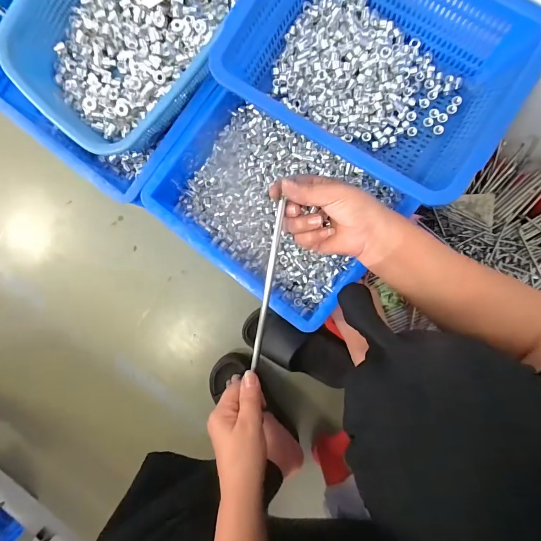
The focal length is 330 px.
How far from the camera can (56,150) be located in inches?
18.66

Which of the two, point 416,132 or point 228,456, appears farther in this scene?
point 416,132

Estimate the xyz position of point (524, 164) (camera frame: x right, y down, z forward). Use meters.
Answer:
(0.405, -0.169, 0.529)

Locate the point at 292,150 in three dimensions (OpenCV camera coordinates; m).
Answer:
(0.031, -0.174, 0.479)

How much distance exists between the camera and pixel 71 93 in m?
0.495

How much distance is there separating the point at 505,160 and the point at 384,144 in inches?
10.28

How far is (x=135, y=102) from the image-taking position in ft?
1.543

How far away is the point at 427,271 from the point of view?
1.090 feet

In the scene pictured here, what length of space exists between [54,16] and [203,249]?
39.6 centimetres

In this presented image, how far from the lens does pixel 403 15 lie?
16.06 inches

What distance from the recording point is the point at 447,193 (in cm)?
33.0

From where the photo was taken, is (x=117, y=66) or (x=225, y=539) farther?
(x=117, y=66)

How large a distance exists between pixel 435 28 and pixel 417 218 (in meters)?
0.287

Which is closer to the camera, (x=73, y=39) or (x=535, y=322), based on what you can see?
(x=535, y=322)

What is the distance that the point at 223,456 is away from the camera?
348mm

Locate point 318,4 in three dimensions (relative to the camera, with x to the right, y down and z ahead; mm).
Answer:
(63, -343, 429)

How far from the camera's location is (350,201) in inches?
13.21

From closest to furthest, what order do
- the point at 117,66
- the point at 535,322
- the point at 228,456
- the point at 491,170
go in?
1. the point at 535,322
2. the point at 228,456
3. the point at 117,66
4. the point at 491,170

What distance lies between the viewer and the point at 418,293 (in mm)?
347

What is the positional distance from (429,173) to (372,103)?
0.118m

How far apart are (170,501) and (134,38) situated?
2.110 ft

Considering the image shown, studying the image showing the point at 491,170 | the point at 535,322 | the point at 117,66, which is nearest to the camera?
the point at 535,322

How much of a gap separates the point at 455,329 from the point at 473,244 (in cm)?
28.8
